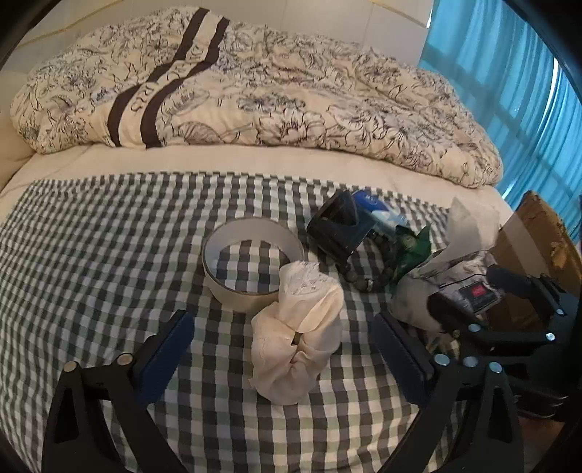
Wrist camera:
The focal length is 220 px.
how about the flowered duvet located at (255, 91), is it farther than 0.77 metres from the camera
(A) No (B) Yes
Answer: (A)
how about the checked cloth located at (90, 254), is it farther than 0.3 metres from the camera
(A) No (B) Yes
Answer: (A)
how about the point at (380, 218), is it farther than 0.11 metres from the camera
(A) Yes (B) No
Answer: (A)
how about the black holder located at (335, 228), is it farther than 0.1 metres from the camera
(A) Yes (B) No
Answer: (A)
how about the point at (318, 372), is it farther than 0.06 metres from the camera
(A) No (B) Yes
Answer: (B)
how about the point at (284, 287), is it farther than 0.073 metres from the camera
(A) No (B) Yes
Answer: (B)
